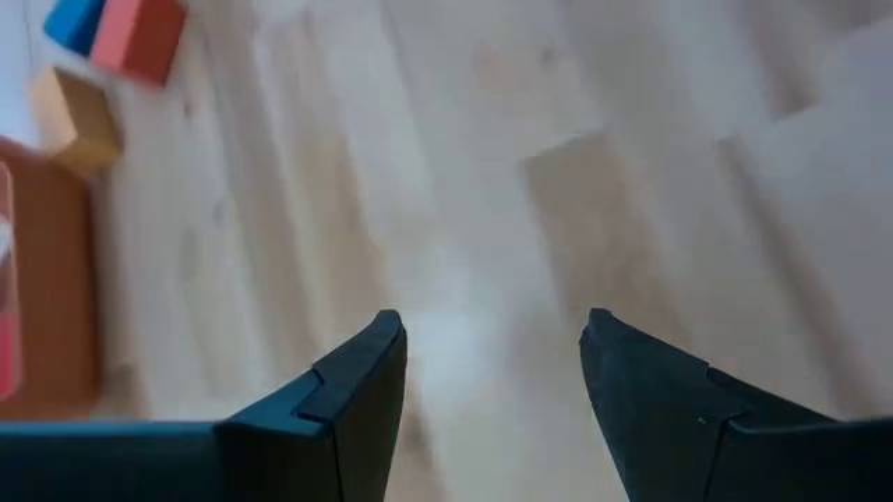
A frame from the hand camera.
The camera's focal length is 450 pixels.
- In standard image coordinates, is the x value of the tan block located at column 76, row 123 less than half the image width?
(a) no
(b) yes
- b
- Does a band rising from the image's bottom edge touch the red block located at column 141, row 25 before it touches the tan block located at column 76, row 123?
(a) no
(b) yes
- a
